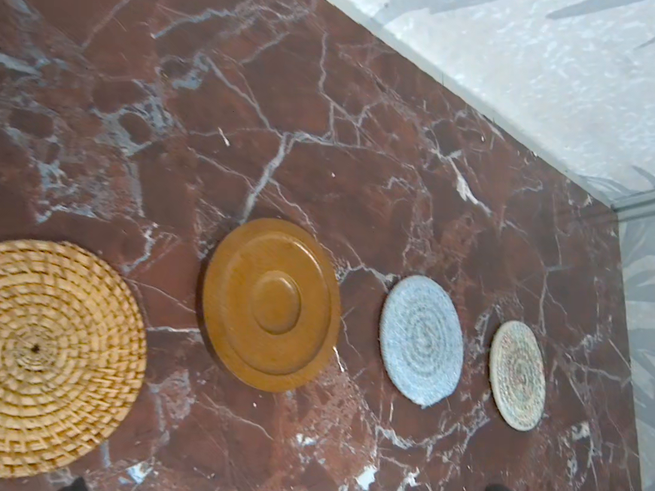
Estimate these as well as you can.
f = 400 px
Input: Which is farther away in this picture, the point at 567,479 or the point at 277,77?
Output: The point at 567,479.
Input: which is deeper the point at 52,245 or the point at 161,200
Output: The point at 161,200.
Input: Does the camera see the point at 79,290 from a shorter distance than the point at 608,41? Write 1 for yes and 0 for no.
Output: 1
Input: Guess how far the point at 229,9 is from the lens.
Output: Around 30.3 cm.
